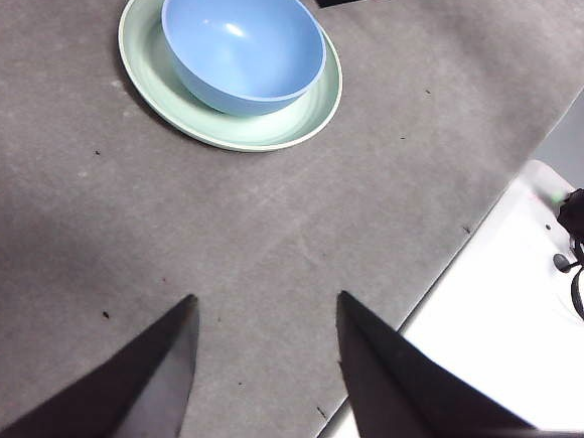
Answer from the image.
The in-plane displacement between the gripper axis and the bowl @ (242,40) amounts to 1.1 inches to the left and 2.3 inches up.
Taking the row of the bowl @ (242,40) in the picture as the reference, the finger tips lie below it.
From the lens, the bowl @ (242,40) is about 17.1 inches away.
